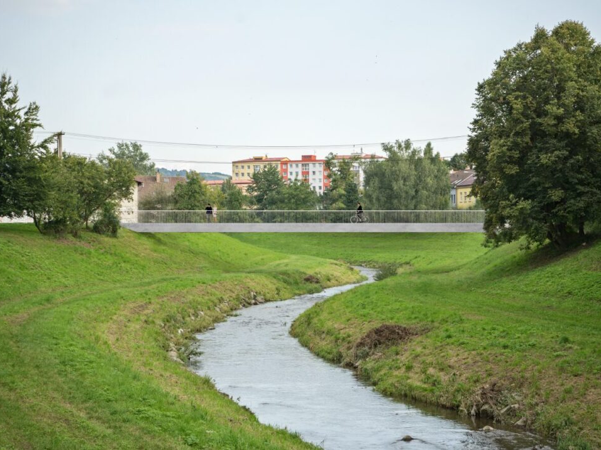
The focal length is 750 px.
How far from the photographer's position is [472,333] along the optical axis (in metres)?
29.2

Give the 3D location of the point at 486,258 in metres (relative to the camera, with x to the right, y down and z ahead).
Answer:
(14.72, 2.63, 59.32)

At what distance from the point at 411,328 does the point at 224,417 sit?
14065 mm

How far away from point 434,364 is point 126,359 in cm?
1102

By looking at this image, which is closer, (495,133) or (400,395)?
(400,395)

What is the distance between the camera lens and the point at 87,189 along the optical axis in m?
65.2

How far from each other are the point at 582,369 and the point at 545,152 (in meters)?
25.6

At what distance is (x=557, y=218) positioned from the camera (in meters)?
45.7

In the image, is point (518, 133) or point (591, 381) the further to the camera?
point (518, 133)

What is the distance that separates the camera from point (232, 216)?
3001 inches

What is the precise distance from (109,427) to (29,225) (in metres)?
50.6

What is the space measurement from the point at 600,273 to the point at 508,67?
15.9 meters

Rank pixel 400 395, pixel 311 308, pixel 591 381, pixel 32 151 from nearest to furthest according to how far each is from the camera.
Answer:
pixel 591 381, pixel 400 395, pixel 311 308, pixel 32 151

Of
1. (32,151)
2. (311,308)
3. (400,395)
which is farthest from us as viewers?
(32,151)

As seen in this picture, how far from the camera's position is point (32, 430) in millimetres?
15752

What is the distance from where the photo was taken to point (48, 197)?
5730 centimetres

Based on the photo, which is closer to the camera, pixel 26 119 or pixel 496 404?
pixel 496 404

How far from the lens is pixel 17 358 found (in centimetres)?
2322

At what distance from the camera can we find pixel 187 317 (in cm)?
4313

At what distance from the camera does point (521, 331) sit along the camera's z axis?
92.0 ft

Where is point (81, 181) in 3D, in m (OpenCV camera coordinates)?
(-18.89, -3.79, 64.99)

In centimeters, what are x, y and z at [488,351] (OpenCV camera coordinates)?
(667, 448, 2663)

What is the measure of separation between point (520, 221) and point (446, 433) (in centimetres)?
2711
